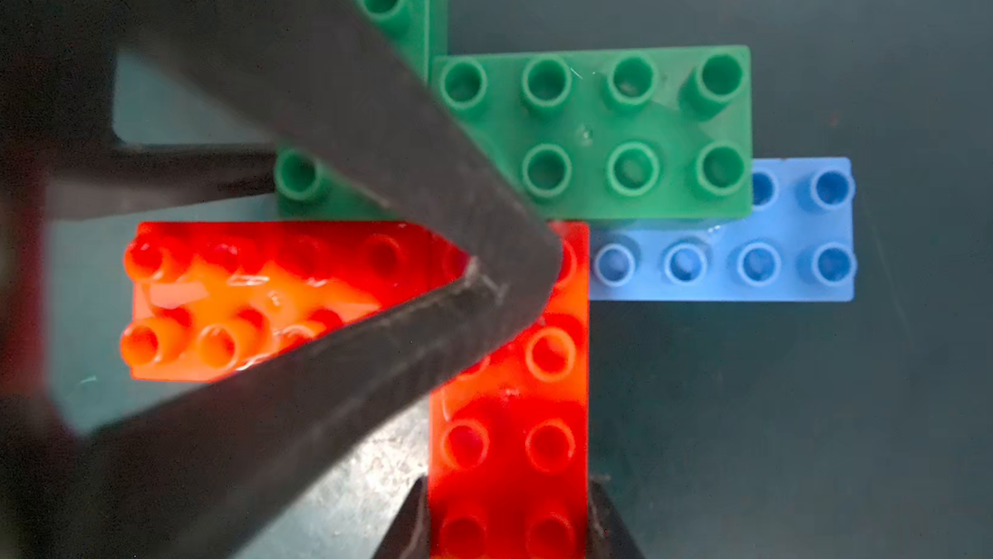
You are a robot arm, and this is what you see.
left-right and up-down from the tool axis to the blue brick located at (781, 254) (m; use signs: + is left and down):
[-0.071, -0.048]
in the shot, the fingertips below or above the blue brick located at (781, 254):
below
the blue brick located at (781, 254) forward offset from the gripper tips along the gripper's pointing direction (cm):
2.9
